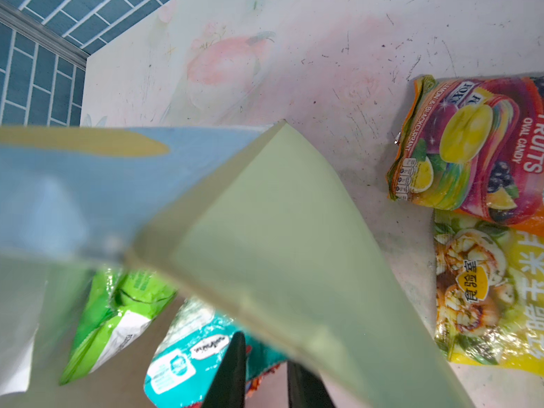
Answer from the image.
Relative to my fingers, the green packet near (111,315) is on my left.
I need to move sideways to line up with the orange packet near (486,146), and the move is 18.2 centimetres right.
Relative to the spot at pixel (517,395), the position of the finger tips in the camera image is higher.
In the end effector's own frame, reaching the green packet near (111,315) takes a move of 8.9 centimetres left, 2.7 centimetres down and 3.4 centimetres forward.
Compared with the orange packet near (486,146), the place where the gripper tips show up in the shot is lower.
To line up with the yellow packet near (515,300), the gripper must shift right.
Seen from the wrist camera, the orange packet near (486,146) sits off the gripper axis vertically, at 4.5 centimetres up.
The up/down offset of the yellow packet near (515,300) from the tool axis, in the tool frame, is 5.0 centimetres down.
